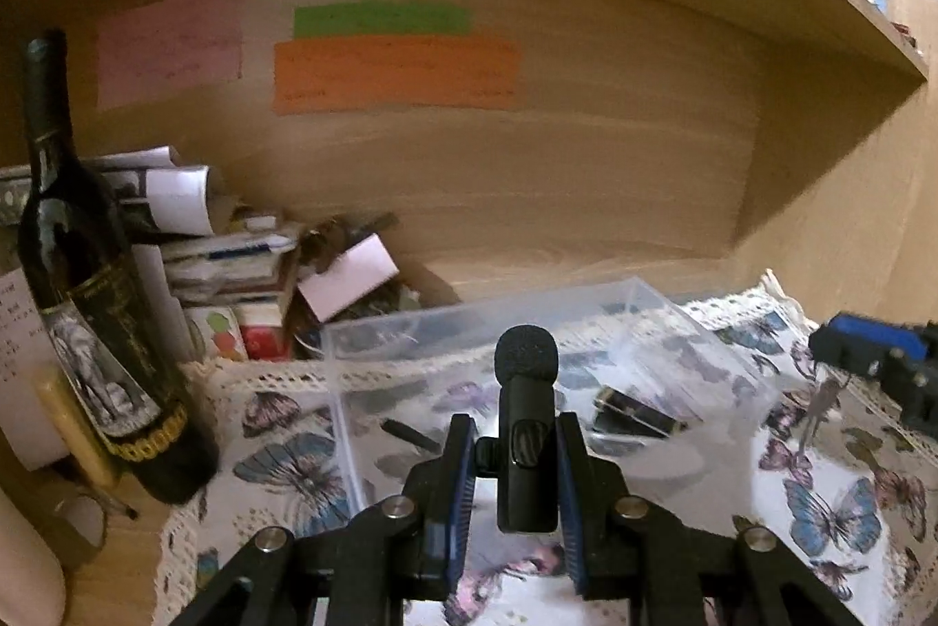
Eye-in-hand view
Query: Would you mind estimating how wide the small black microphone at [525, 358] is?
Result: 1.5cm.
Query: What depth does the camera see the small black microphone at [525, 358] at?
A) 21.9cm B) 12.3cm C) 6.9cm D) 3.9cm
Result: B)
